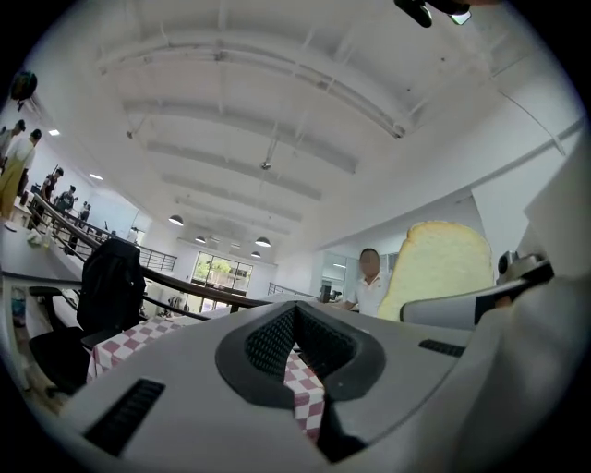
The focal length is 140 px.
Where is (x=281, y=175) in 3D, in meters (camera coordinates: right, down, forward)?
(-0.350, -1.539, 3.392)

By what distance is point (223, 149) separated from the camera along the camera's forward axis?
2798 mm

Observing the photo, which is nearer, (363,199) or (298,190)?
(363,199)

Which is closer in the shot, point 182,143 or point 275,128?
point 275,128

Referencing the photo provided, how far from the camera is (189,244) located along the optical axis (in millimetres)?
5811

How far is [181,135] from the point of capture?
7.660 ft

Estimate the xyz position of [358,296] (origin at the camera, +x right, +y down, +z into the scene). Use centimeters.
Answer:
(59.0, 56.4, 116.6)

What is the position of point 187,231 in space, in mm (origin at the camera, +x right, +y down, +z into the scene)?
(-5236, -185, 5869)

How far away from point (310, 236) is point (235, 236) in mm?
4053

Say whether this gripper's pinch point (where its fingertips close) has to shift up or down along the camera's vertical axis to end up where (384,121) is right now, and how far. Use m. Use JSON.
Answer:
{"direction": "up", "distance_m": 1.603}

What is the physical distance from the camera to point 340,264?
4437 millimetres

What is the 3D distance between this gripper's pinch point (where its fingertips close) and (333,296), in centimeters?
455.1

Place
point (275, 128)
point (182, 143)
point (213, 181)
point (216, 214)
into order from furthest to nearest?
point (216, 214) → point (213, 181) → point (182, 143) → point (275, 128)

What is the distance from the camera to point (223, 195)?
437.4 centimetres

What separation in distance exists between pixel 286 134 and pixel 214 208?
4.33 metres

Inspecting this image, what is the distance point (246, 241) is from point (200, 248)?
7.437 ft

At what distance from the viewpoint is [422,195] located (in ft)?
4.02

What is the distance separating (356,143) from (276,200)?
9.538 feet

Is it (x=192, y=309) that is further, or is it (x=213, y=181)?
(x=192, y=309)

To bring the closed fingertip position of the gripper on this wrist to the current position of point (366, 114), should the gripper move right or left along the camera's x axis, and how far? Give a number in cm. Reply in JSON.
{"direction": "right", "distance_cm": 93.6}

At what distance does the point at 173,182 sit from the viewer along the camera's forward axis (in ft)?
12.40

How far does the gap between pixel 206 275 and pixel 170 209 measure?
11.318ft

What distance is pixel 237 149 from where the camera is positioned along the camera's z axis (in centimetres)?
276.1

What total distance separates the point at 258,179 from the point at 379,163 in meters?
2.90

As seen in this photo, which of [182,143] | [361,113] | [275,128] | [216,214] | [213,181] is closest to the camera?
[361,113]

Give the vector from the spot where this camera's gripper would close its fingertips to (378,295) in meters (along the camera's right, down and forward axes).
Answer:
(0.680, 0.444, 0.894)

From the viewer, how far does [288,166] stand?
3071 millimetres
